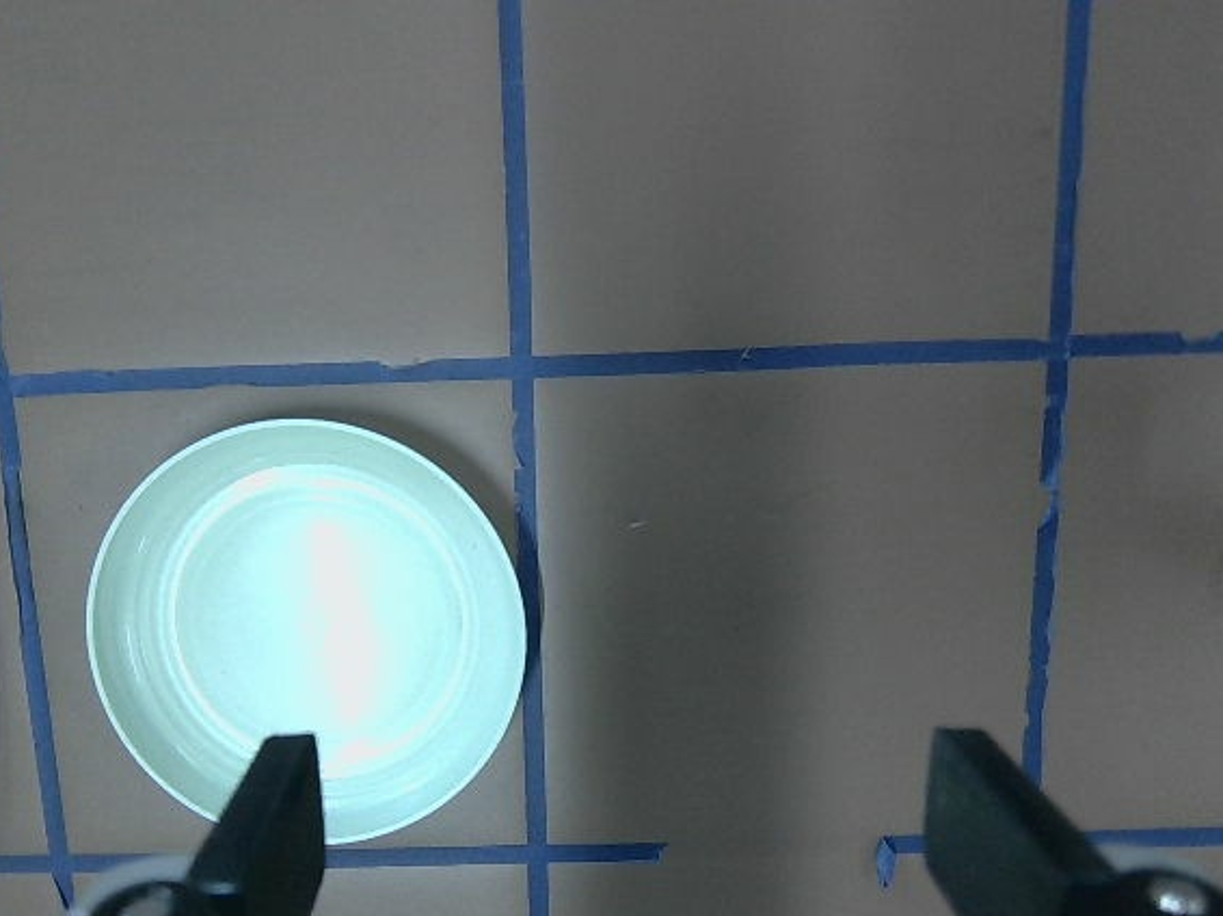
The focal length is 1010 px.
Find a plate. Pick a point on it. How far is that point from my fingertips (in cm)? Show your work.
Where the fingertips would meet: at (621, 759), depth ~ 15.9 cm
Plate: at (299, 577), depth ~ 46.5 cm
Forward = object depth - fingertip depth = 46.5 - 15.9 = 30.6 cm
Right of the fingertips ~ -12.6 cm
Down from the fingertips ~ -0.9 cm
Distance = sqrt(forward**2 + right**2 + down**2) = sqrt(30.6**2 + (-12.6)**2 + (-0.9)**2) = 33.1 cm
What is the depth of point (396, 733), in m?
0.476
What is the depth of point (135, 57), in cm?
42.6
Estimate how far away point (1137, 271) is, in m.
0.438
